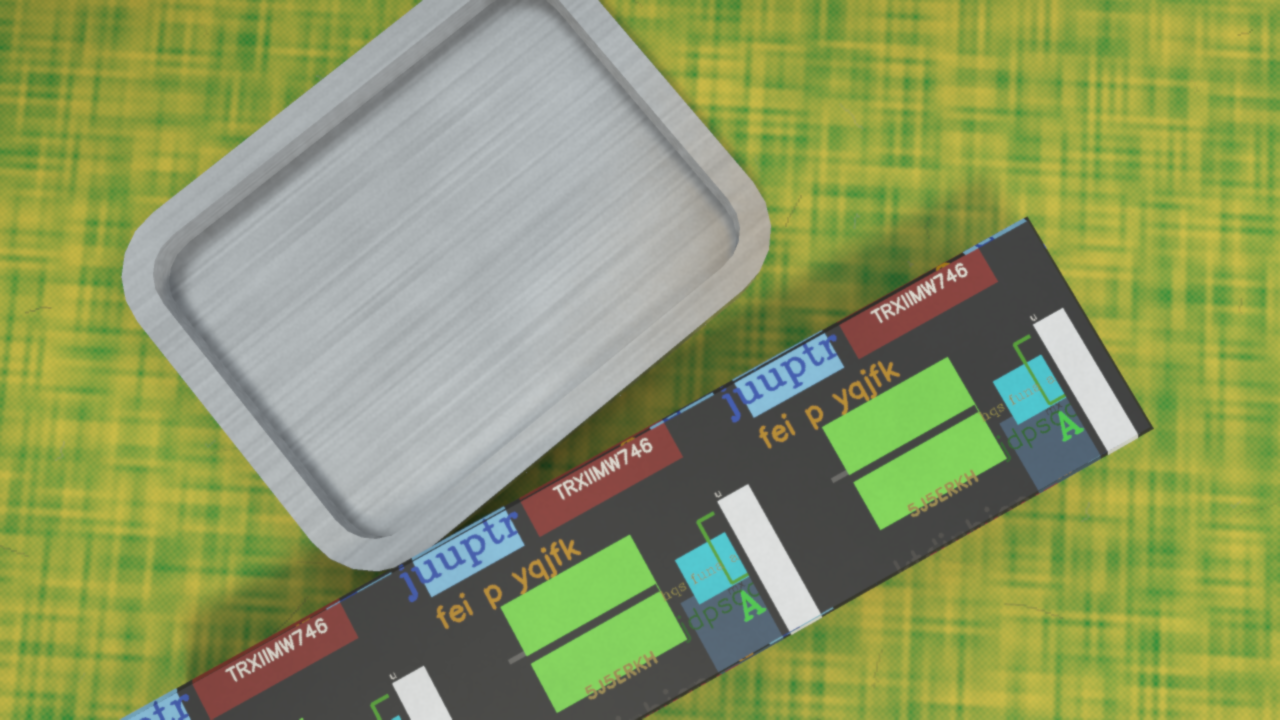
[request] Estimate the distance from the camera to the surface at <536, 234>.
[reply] 10.0 inches.
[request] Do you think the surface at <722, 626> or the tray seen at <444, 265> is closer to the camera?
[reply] The surface at <722, 626>.
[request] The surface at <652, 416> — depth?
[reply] 10.0 inches.
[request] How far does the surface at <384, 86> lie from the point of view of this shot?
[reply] 10.1 inches.
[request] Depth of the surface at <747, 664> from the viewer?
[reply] 9.8 inches.
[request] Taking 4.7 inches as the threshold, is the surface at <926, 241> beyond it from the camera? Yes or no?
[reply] Yes.
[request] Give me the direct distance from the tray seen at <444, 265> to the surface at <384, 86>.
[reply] 1.7 inches.
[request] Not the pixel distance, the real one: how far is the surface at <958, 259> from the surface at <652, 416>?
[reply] 2.9 inches.
